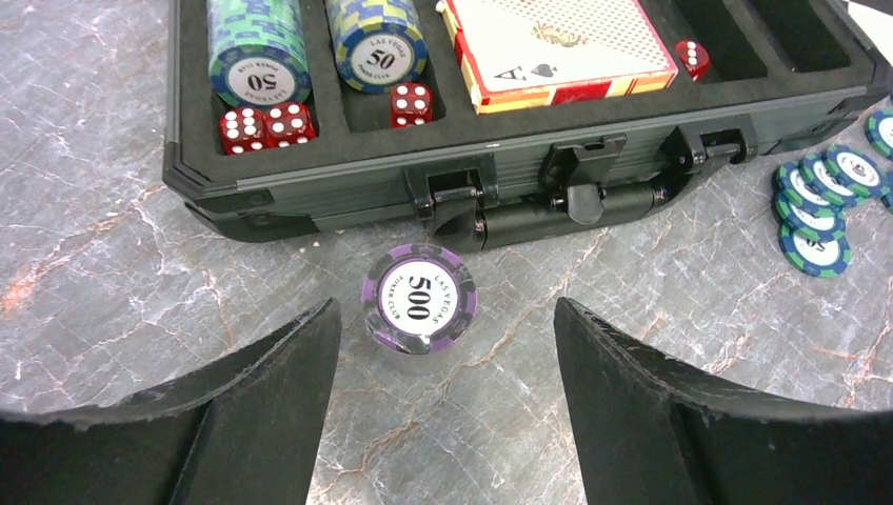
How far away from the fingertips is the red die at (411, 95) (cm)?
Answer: 9.9 centimetres
